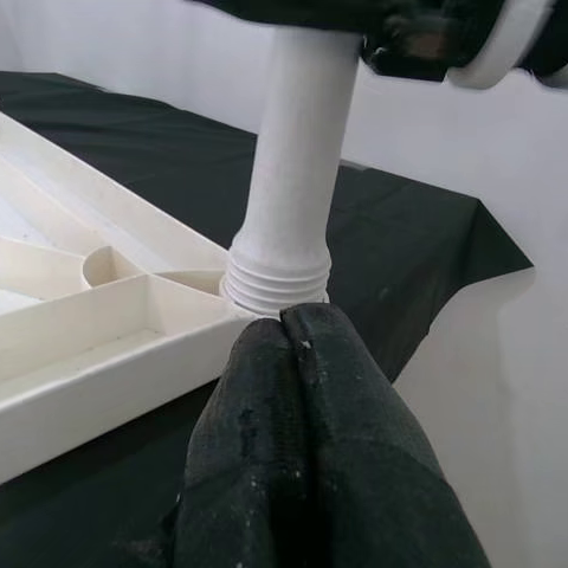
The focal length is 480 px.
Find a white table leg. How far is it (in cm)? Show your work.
Location: (279, 260)
Opposite edges: (255, 165), (335, 179)
Size in pixels = √((335 - 255)² + (179 - 165)²) = 81 px
Real size ≈ 3.9 cm
Distance = focal length · real size / size in pixels = 480 · 3.9 / 81 = 23.1 cm
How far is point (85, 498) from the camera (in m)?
0.170
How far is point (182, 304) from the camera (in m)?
0.250
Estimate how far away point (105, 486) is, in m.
0.175
